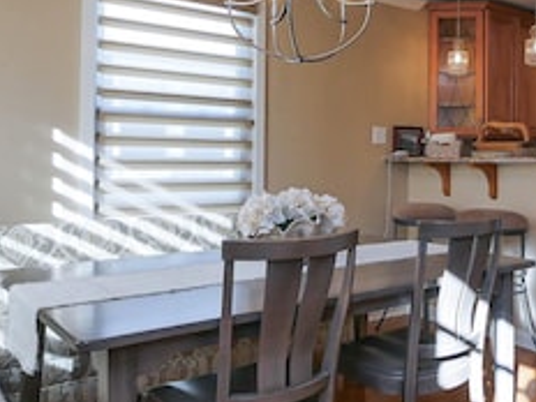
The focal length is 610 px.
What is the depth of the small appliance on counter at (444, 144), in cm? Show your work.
Edge pixels: (424, 146), (468, 146)
True size ≈ 31.1 cm
Size in pixels = 468 - 424 = 44 px
Depth = focal length · true size / size in pixels = 610 · 31.1 / 44 = 431.2 cm
